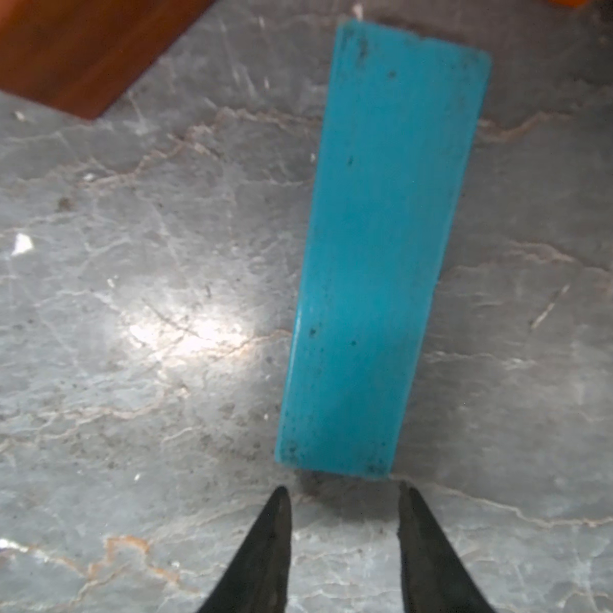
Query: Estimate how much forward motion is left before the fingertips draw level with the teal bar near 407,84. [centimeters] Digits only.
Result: 1.2
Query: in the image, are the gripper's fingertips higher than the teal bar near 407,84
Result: no
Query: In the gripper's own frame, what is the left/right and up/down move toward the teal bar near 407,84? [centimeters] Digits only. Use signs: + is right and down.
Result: 1.0, -9.4
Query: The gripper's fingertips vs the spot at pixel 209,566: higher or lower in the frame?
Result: higher
